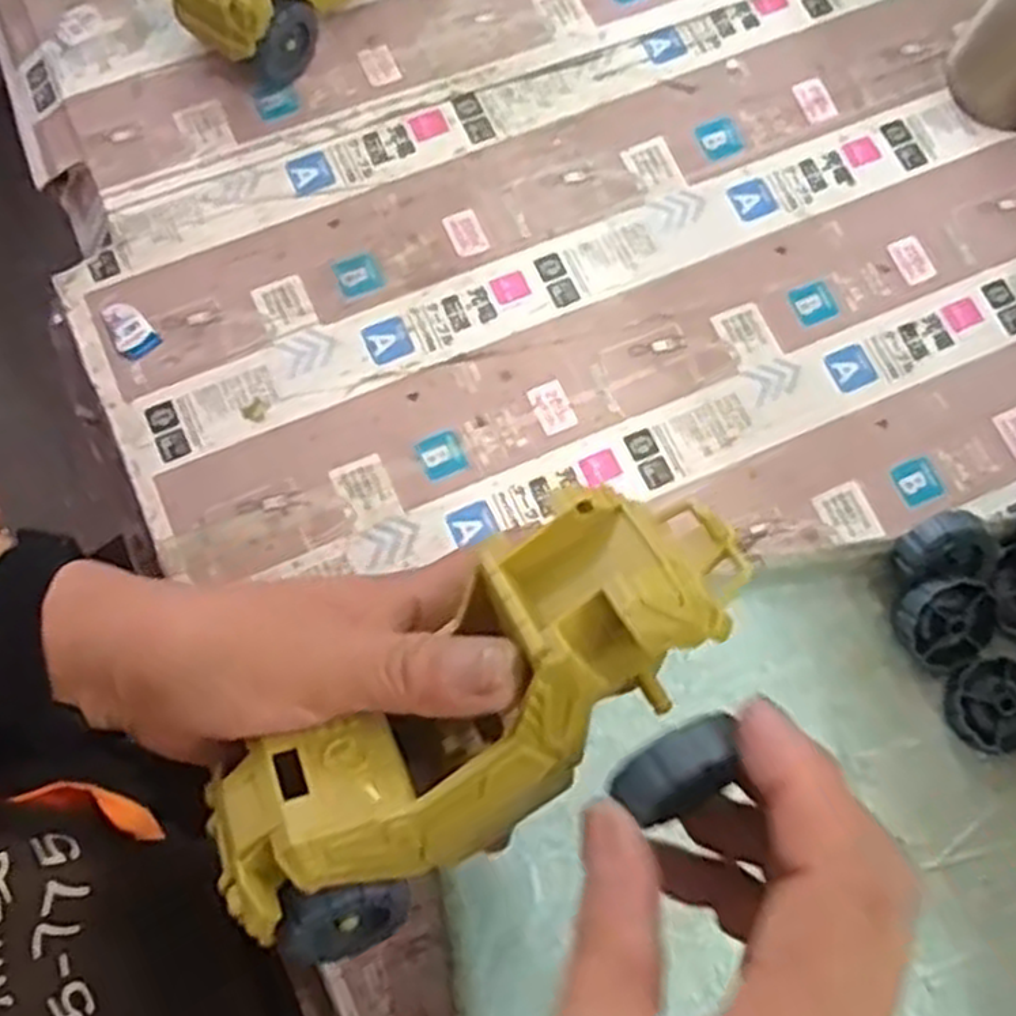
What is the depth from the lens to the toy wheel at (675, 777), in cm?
26.4
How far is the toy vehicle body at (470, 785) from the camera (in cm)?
27.6
